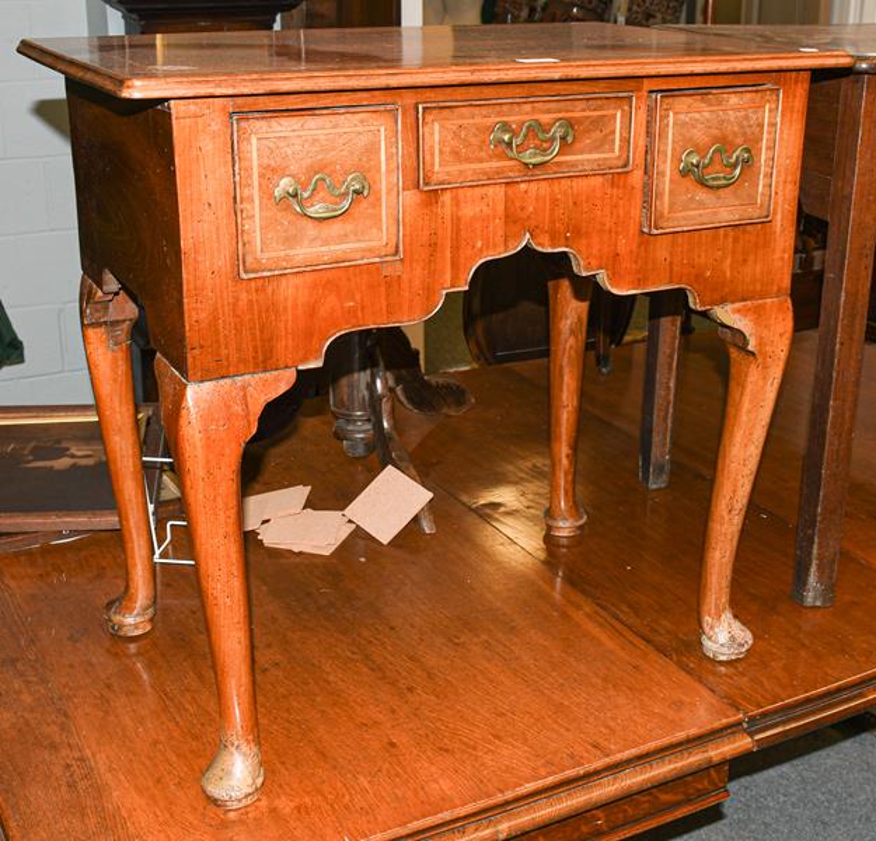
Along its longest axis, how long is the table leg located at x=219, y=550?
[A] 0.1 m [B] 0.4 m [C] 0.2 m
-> [B] 0.4 m
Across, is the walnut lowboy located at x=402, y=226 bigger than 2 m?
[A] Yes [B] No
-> [B] No
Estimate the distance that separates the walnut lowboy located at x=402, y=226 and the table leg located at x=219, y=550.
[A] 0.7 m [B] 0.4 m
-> [B] 0.4 m
